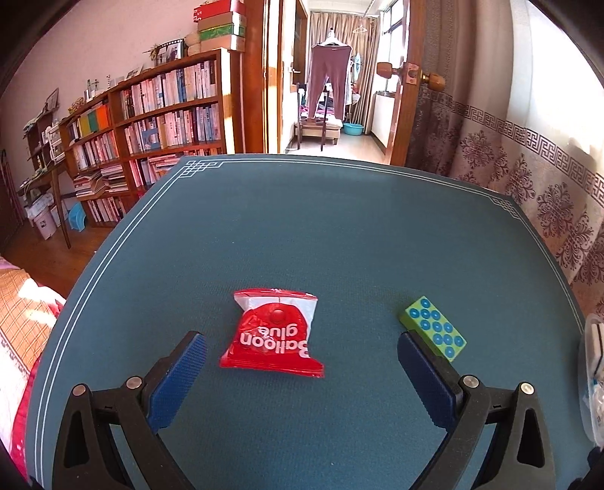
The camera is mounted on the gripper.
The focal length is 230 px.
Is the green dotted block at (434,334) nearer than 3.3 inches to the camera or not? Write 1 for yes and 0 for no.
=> 0
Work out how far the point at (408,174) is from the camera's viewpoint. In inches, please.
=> 15 inches.
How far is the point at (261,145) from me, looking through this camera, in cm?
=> 122 centimetres.
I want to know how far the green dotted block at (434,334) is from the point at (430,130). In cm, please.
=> 83 centimetres.
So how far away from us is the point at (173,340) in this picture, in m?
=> 0.16 metres.
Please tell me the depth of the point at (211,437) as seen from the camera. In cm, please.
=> 12 centimetres.
